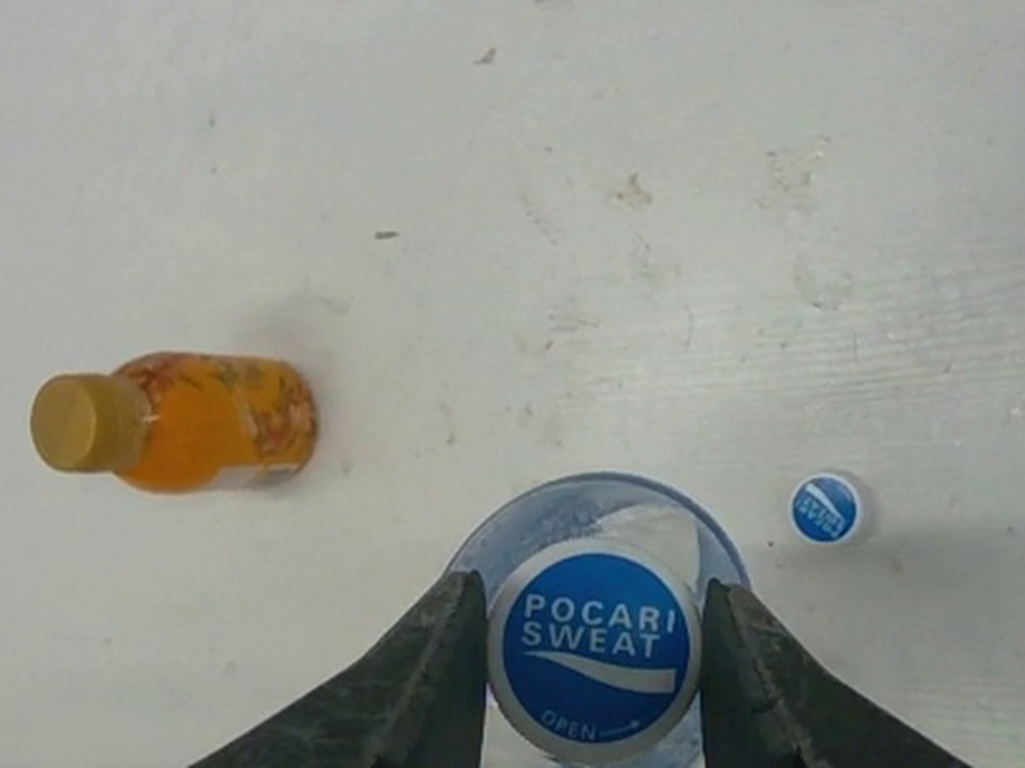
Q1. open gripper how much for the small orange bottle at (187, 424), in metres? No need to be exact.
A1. 0.06 m

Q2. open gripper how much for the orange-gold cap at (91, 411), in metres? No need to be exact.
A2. 0.04 m

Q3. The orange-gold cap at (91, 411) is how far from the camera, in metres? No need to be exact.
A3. 0.43 m

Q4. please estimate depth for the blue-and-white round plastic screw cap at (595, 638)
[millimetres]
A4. 145 mm

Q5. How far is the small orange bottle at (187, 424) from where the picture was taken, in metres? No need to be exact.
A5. 0.46 m

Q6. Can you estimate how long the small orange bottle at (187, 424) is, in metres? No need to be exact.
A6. 0.12 m

